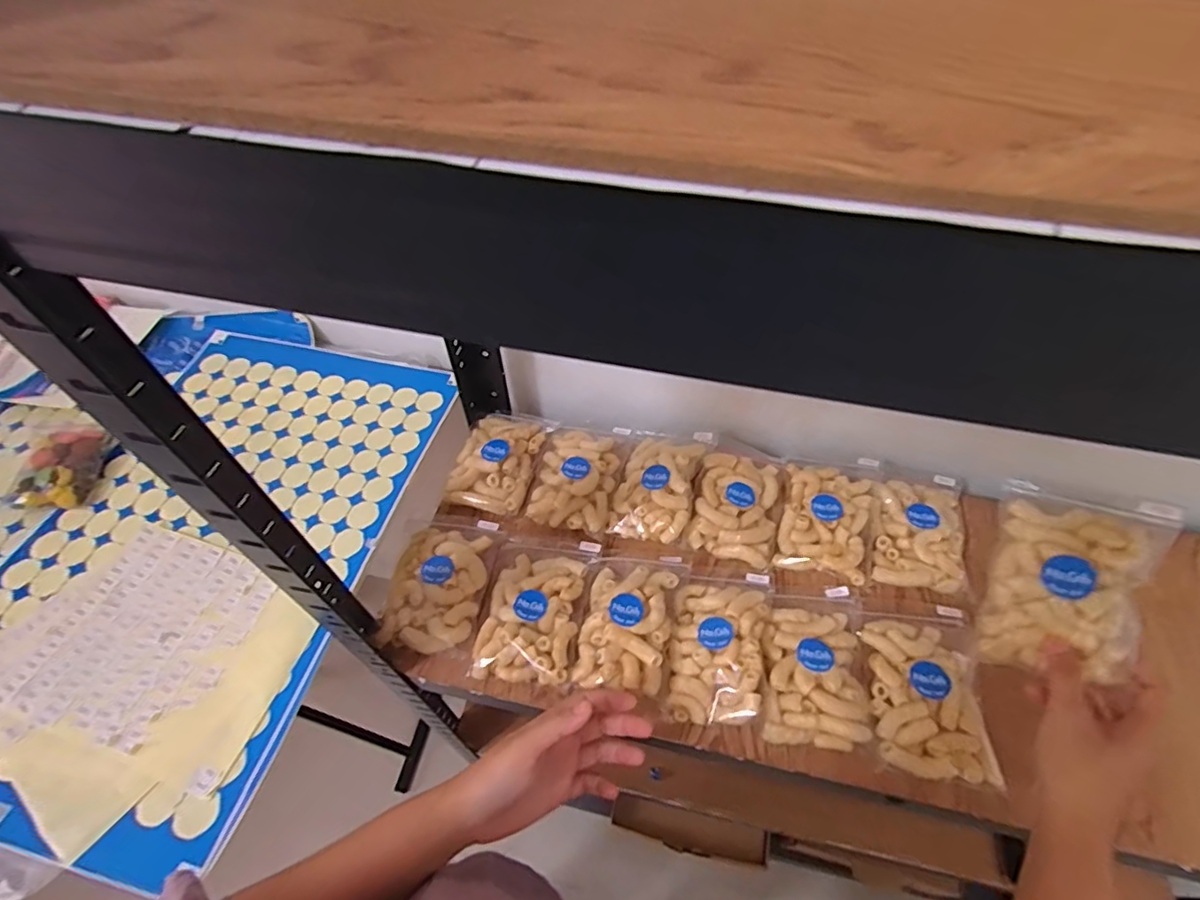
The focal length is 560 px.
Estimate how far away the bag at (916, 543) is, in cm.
53.6
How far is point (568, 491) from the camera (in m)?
0.573
